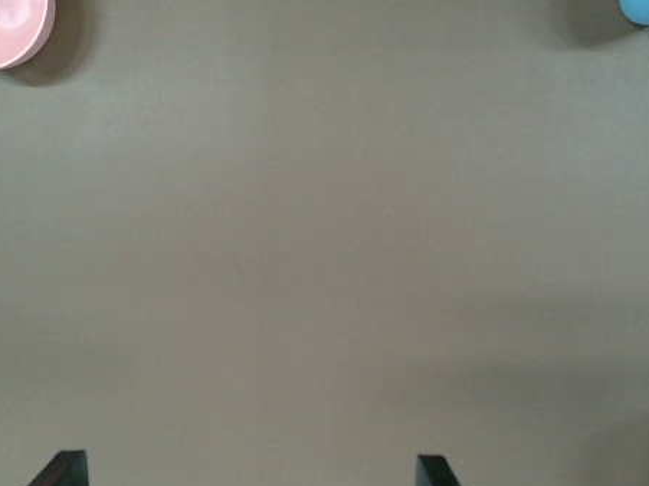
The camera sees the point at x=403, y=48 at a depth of 55.4 centimeters.
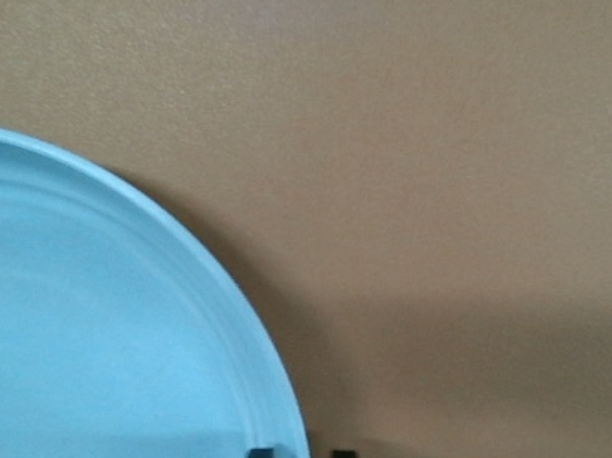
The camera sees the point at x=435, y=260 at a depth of 16.2 centimeters.
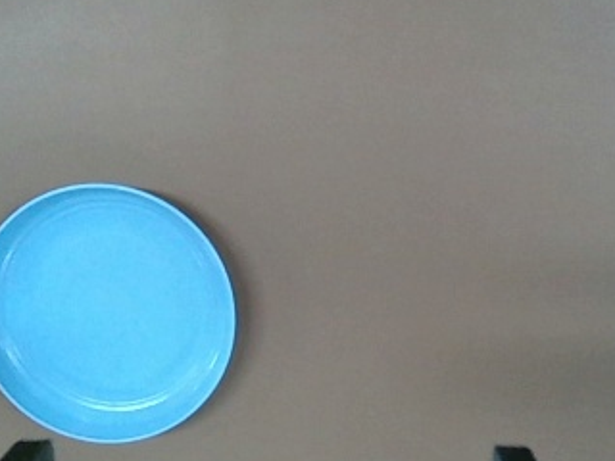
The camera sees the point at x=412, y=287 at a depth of 56.1 centimeters.
